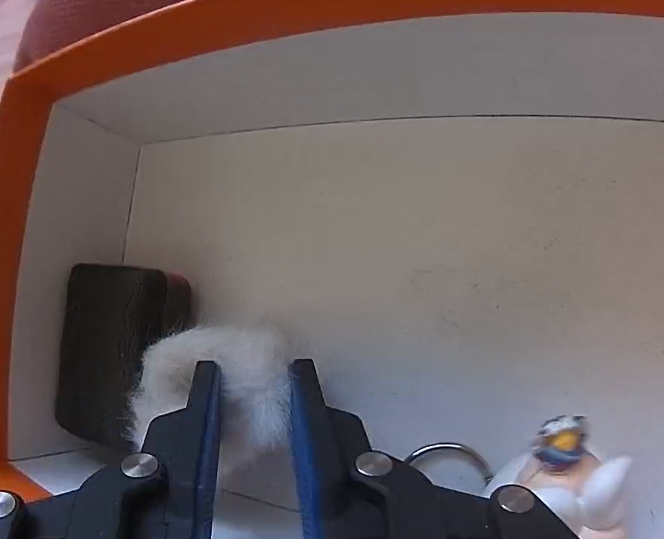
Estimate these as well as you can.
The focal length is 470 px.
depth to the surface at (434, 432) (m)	0.114
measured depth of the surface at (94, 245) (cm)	15.3
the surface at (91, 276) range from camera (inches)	5.5
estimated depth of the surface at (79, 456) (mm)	144
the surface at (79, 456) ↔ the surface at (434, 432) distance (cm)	12.7
